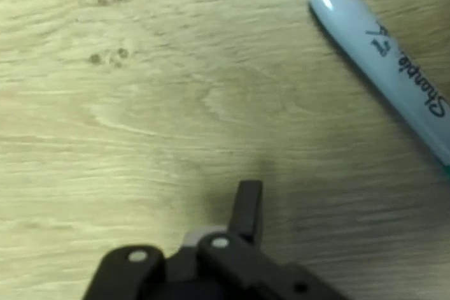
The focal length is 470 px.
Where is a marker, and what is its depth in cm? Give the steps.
Pixel: (398, 80)
Edges: (400, 116), (435, 85)
Span in the image = sqrt((435 - 400)**2 + (116 - 85)**2) = 47 px
Physical span ~ 1.7 cm
Distance from the camera = focal length * physical span / span in the image = 470 * 1.7 / 47 = 17.0 cm
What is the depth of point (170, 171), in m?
0.22
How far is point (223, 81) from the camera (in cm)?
19.7
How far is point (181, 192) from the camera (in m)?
0.22
